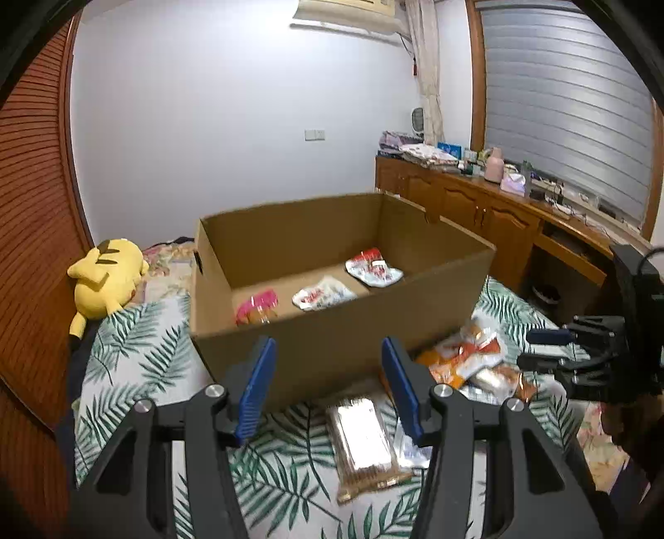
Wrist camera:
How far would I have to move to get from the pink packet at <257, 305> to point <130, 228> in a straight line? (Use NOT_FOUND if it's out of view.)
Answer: 1.97 m
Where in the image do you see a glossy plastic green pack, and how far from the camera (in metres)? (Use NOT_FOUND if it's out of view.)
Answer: NOT_FOUND
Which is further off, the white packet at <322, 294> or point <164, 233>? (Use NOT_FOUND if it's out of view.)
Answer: point <164, 233>
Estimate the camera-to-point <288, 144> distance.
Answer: 1.80 m
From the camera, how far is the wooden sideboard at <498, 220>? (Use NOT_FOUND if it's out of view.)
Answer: 1.22 m
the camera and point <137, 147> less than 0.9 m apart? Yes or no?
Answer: no
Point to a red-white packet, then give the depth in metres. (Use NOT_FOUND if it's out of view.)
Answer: <374, 270>, 0.41 m
